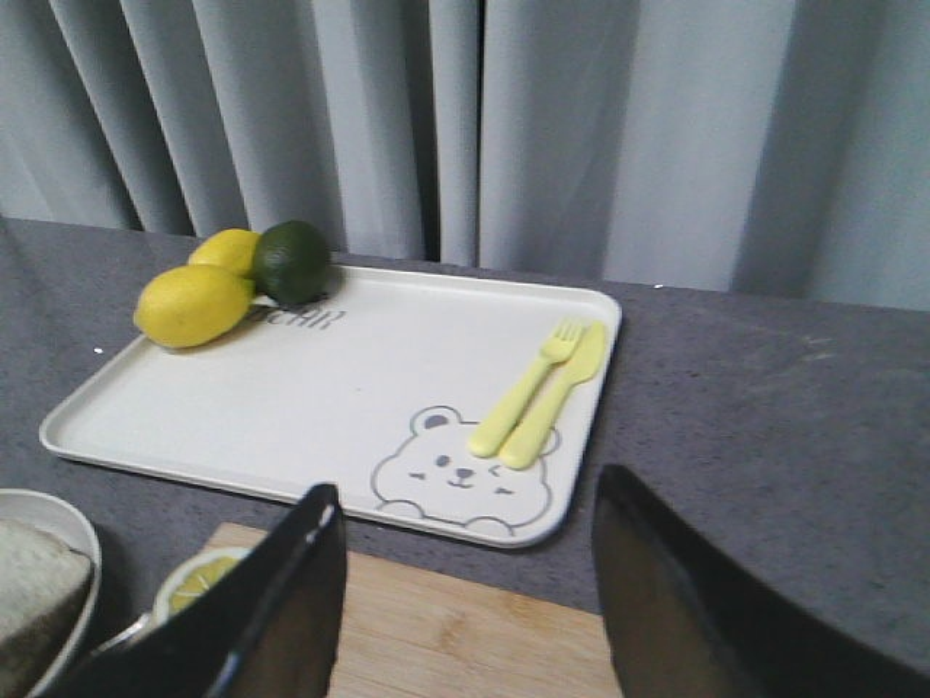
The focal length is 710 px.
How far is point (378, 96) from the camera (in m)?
0.601
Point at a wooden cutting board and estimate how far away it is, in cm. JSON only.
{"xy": [425, 633], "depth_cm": 34.9}
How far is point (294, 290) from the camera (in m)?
0.599
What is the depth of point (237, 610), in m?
0.077
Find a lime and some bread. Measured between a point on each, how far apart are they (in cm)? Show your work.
Lime: at (292, 258), depth ~ 59.4 cm
Bread: at (44, 575), depth ~ 35.5 cm
Difference across the image ~ 19.3 cm
Depth difference = 59.4 - 35.5 = 23.9 cm
Total distance = sqrt(difference across the image**2 + depth difference**2) = sqrt(19.3**2 + 23.9**2) = 30.7 cm
